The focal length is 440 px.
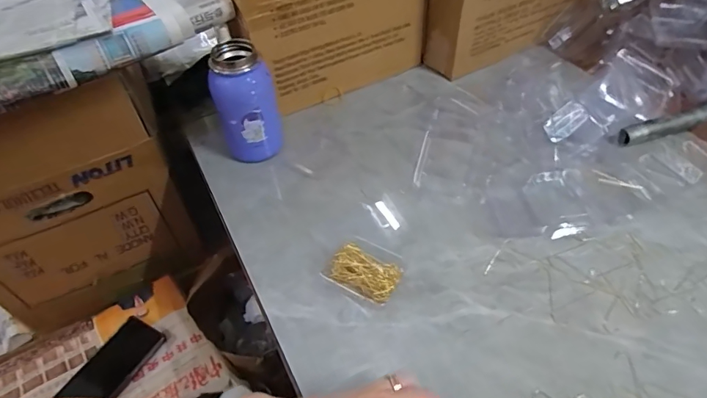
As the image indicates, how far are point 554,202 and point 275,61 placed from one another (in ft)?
1.310

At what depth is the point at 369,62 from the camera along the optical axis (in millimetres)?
679

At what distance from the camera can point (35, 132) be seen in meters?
0.539

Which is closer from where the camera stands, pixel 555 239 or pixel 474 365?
pixel 474 365

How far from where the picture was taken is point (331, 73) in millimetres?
655

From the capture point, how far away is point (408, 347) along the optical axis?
407 millimetres

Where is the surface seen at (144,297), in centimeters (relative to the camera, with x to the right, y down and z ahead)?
(-37.5, 17.6, 78.5)

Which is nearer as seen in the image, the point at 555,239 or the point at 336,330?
the point at 336,330

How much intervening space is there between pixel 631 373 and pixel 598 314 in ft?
0.188

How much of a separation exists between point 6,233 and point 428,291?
60.7 centimetres

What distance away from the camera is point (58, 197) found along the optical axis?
24.78 inches

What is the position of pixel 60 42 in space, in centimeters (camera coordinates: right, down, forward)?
(-30.5, -16.3, 45.4)

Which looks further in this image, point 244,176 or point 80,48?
point 244,176

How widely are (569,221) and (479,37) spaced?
1.097 ft

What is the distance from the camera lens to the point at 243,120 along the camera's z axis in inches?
20.88

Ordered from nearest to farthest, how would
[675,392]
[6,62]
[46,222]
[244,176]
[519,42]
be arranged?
[675,392]
[6,62]
[244,176]
[46,222]
[519,42]

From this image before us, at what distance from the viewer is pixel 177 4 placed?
529 millimetres

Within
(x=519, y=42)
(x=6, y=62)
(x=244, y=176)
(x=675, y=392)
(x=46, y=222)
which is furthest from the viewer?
(x=519, y=42)

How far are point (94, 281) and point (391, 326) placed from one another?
23.77 inches

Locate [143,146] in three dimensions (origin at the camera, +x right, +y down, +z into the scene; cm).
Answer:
(-30.9, -7.7, 64.1)

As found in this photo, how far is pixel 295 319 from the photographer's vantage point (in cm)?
42.9

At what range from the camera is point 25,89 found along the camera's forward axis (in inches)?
17.46

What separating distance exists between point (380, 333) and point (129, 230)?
20.18 inches
